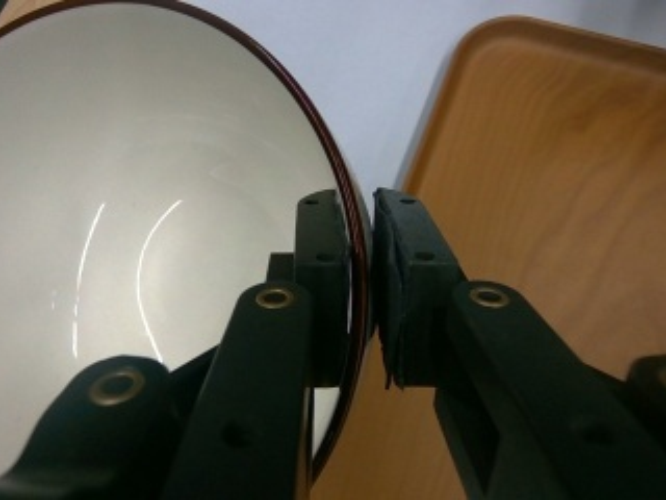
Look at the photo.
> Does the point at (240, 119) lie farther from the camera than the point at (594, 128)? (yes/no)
no
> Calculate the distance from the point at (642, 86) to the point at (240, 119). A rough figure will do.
23 cm
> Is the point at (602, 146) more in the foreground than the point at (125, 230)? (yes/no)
no
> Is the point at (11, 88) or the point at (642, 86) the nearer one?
the point at (11, 88)
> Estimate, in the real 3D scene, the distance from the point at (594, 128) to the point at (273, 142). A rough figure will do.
20 cm
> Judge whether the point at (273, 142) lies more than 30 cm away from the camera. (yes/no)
no
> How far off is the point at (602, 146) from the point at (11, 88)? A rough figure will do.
27 cm
